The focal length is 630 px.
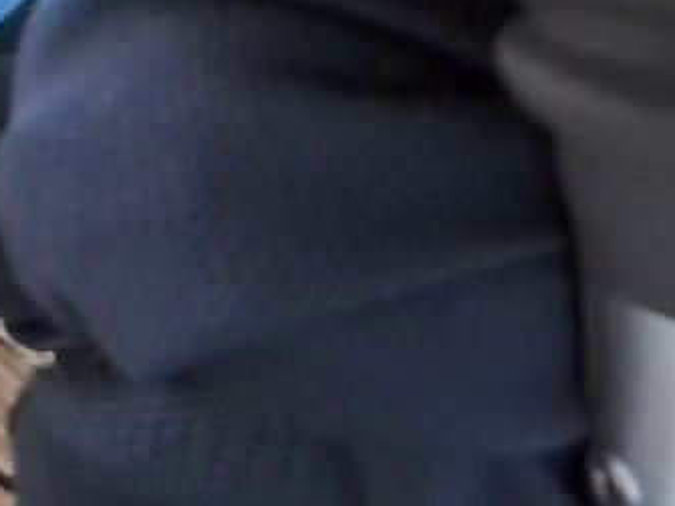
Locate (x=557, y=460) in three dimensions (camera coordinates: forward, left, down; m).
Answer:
(0.088, -0.030, 0.028)

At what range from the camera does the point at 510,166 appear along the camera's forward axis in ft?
0.222

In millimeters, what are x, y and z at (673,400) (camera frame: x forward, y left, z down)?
(74, -38, 17)

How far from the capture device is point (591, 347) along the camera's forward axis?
0.078 meters

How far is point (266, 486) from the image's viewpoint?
74mm

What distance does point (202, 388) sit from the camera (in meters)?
0.071

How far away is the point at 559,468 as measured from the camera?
3.48 inches

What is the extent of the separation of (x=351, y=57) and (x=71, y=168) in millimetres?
31

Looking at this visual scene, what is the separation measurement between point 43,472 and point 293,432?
3.1 centimetres

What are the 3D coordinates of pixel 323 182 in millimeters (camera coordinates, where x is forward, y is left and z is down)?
(64, 1, -7)

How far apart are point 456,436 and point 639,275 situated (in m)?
0.028

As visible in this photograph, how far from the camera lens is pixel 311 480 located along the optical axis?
0.246 feet

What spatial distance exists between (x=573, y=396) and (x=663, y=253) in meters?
0.024

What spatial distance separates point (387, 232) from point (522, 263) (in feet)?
0.055

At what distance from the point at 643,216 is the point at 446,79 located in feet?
0.078

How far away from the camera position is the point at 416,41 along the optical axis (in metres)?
0.066

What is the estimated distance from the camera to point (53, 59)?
2.82 inches

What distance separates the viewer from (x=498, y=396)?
3.00 inches
